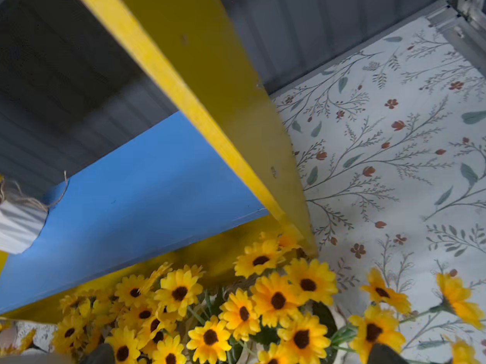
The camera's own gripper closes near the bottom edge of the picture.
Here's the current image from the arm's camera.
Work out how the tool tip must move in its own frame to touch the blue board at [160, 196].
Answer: Left: 0.106 metres, then down: 0.037 metres, then forward: 0.227 metres.
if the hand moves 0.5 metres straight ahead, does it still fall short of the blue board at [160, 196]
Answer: No.
